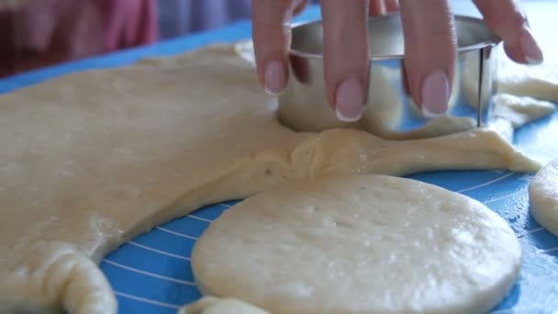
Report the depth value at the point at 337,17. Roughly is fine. 334 millimeters
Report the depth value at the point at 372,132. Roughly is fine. 368 millimeters
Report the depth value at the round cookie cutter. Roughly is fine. 357 millimeters
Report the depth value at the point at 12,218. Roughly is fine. 329 millimeters
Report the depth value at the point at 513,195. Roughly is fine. 344 millimeters
